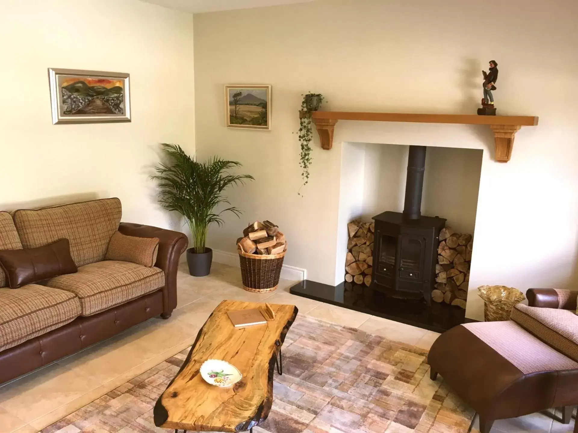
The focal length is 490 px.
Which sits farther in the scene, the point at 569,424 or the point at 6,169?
the point at 6,169

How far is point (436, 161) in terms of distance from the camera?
4.19 meters

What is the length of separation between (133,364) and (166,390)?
116cm

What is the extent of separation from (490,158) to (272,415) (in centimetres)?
236

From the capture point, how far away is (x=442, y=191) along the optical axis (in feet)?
13.8

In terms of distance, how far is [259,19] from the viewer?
4430mm

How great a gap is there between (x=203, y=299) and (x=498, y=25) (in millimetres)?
3129

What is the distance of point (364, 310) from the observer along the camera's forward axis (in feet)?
13.2

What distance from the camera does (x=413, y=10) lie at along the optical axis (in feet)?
12.1

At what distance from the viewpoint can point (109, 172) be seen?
4.31 meters

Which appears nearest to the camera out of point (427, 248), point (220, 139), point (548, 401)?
point (548, 401)

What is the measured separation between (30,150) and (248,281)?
2.05 metres

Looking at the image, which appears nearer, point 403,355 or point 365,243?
point 403,355

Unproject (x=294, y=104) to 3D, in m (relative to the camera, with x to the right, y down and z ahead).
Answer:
(0.05, -1.01, 4.39)

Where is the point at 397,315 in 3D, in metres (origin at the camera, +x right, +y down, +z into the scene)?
(0.87, 0.79, 3.89)

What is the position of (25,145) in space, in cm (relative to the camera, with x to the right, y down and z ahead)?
(-198, -54, 364)

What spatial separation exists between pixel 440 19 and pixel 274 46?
150 cm

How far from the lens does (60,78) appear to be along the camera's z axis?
3787 mm

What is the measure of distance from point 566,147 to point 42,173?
3.84 metres

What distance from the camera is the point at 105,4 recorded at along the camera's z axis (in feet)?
13.3

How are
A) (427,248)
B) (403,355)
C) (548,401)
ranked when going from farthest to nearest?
1. (427,248)
2. (403,355)
3. (548,401)

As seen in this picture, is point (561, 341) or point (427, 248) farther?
point (427, 248)

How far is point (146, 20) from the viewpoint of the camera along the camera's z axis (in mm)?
4410
